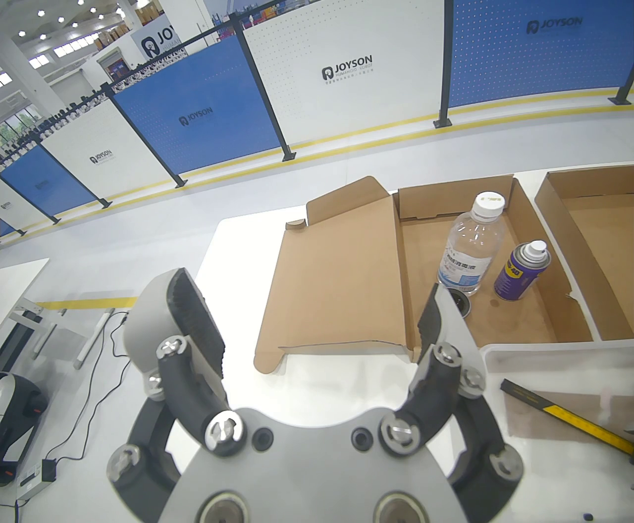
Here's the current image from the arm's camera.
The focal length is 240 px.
farther one between the spot at pixel (472,287) and the blue spray can at (520,270) ... The spot at pixel (472,287).
farther one between the spot at pixel (92,504) and the spot at pixel (342,157) ... The spot at pixel (342,157).
farther one between the spot at pixel (110,113) and the spot at pixel (565,333) ... The spot at pixel (110,113).
the spot at pixel (428,107) camera distance ... 2.02 m.
depth of the spot at pixel (537,91) ... 1.75 m.
